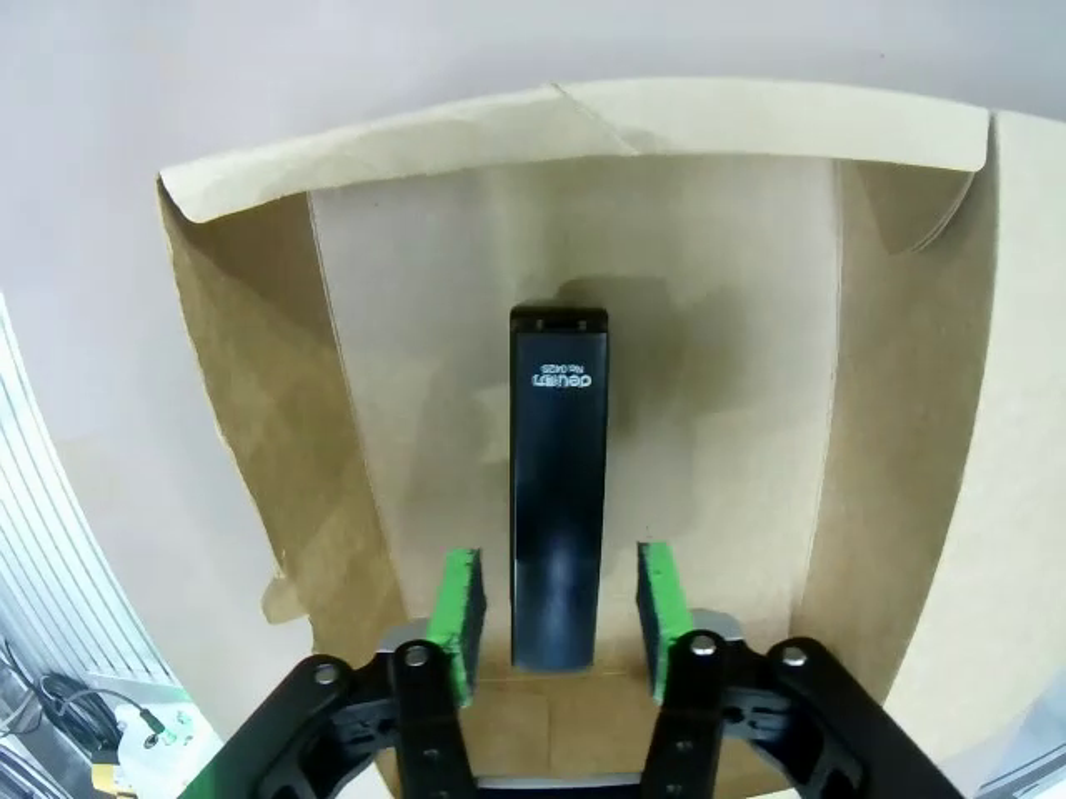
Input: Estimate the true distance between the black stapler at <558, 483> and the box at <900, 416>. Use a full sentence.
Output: The actual distance between the black stapler at <558, 483> and the box at <900, 416> is close to 0.110 metres.
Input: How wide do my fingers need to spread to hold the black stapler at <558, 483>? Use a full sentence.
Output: The span of the black stapler at <558, 483> from edge to edge is 0.028 metres.
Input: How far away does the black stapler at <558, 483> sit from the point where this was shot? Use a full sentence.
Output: From the look of it, the black stapler at <558, 483> is 0.177 metres from the camera.
